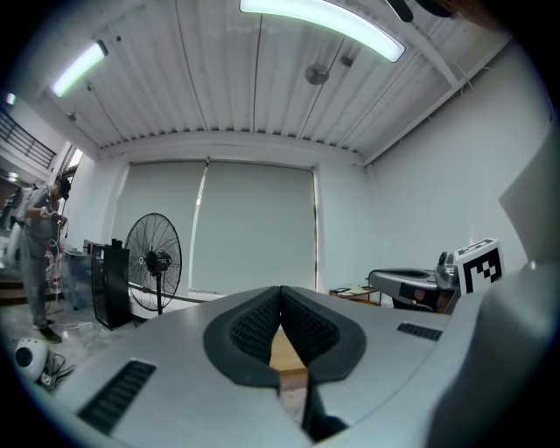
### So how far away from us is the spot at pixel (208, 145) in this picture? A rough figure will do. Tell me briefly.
Roughly 196 cm from the viewpoint.

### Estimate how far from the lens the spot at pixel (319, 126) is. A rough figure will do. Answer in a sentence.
I'd say 194 cm.

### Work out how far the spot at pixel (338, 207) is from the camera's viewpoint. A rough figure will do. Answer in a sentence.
The spot at pixel (338, 207) sits about 219 cm away.

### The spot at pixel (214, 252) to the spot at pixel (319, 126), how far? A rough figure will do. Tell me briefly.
Somewhere around 267 cm.

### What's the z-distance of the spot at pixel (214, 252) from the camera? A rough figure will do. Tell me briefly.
Approximately 185 cm.

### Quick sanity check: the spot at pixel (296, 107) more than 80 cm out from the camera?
Yes

